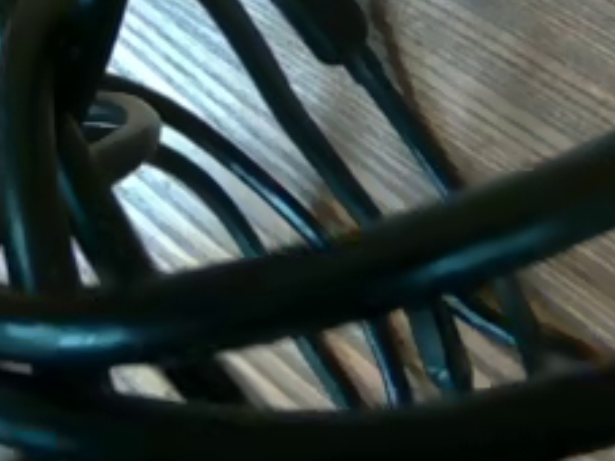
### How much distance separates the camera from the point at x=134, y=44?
23.4 cm

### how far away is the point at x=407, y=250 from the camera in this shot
7.2 cm

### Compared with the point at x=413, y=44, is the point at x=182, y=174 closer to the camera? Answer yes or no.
no

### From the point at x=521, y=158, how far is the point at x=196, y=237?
9.3 cm

